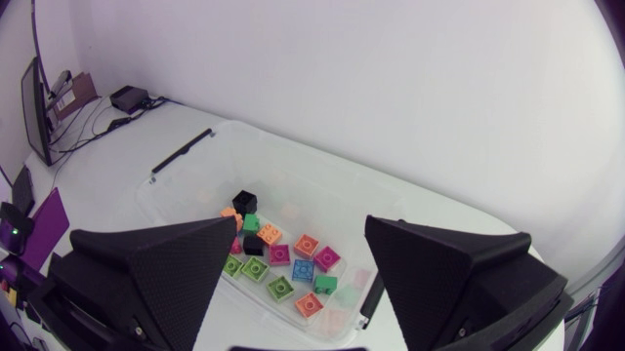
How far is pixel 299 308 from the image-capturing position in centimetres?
26.5

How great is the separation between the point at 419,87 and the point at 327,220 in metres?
0.302

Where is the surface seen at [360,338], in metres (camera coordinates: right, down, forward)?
(0.086, 0.263, 0.250)

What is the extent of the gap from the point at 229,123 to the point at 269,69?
0.792 ft

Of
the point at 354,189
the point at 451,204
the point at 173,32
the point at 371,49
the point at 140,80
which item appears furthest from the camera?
the point at 140,80

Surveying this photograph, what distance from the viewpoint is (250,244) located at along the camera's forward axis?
330 mm

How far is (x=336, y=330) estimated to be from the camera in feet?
0.484

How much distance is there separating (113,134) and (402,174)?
0.938 metres

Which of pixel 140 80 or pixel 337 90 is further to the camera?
pixel 140 80

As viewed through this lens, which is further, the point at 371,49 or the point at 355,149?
the point at 355,149

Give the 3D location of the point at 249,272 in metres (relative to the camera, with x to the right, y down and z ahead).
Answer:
(-0.084, 0.168, 0.310)

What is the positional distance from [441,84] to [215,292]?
0.539 m

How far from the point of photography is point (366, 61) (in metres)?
0.385

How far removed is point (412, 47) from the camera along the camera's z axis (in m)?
0.327

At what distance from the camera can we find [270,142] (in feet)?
0.982

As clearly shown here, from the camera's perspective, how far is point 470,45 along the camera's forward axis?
265 mm

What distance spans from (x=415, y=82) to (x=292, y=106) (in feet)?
0.955

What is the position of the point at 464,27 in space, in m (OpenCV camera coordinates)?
(0.277, -0.236, 0.252)

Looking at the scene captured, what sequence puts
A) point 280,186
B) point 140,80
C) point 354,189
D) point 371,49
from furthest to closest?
1. point 140,80
2. point 371,49
3. point 280,186
4. point 354,189

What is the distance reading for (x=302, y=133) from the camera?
22.26 inches

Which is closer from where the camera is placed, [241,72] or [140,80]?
[241,72]

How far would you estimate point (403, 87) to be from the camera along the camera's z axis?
38.2cm

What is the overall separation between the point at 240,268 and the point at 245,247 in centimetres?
3.6
